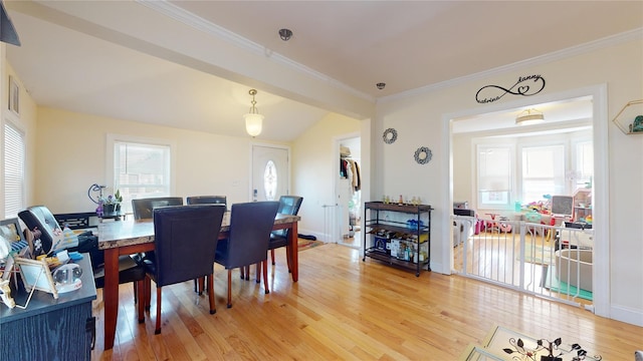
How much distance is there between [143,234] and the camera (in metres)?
2.05

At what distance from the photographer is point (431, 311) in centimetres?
228

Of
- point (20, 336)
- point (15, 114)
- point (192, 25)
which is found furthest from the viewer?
point (15, 114)

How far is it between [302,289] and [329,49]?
2520 mm

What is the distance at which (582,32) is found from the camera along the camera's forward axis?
211cm

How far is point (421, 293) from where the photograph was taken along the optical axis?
2.66m

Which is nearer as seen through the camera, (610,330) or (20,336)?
(20,336)

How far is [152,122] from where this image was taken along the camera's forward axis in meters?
3.91

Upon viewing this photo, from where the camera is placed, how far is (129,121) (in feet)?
12.3

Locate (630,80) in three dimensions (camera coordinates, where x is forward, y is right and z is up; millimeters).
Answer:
(2127, 2653, 858)

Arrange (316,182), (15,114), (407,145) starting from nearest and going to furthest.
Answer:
(15,114), (407,145), (316,182)

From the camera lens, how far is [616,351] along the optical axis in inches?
69.2

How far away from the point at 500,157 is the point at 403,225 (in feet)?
14.0

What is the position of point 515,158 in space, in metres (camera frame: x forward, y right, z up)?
(5.95, 4.67, 0.52)

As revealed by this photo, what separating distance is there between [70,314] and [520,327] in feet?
9.63

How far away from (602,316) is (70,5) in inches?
183

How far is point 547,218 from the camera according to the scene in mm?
5125

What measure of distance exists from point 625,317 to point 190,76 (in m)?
5.09

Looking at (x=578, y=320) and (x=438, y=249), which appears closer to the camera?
(x=578, y=320)

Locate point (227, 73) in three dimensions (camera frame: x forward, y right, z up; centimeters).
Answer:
(223, -85, 97)

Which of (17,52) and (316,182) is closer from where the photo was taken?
(17,52)

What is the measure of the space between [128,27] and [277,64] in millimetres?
1237

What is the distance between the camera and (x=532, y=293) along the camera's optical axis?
261 cm
